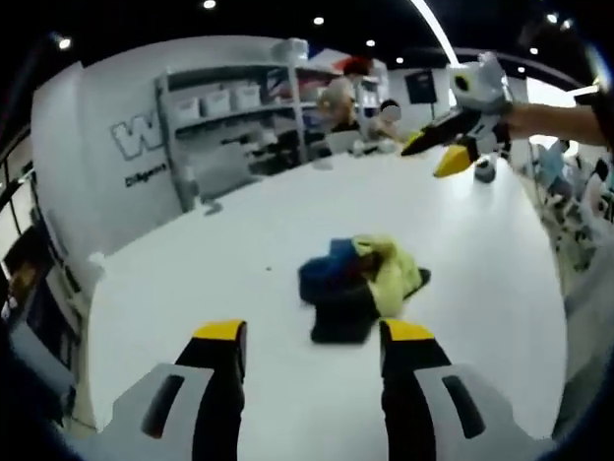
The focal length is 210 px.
Query: Work out how far pixel (367, 190) is from the camera's viewpoint. Tell me briefly.
Result: 2 feet from the camera.
Query: The white table at (238, 230) is less than 4.2 feet from camera, true?
Result: yes
Query: Distance of pixel (279, 316) from the lens? Tell me briefly.
Result: Close to 1 foot.
